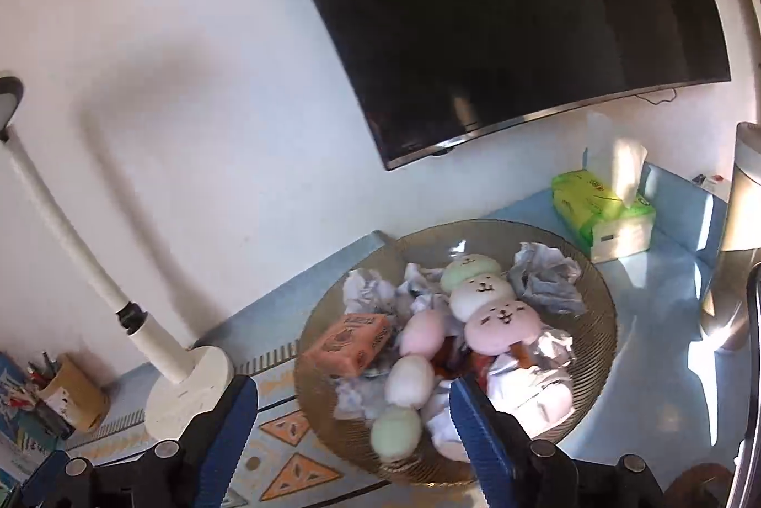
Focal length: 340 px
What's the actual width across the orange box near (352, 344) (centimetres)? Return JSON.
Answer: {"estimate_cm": 6.4}
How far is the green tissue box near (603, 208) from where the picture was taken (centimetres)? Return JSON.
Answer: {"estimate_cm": 29.4}
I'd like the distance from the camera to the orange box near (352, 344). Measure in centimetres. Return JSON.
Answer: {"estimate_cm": 24.7}
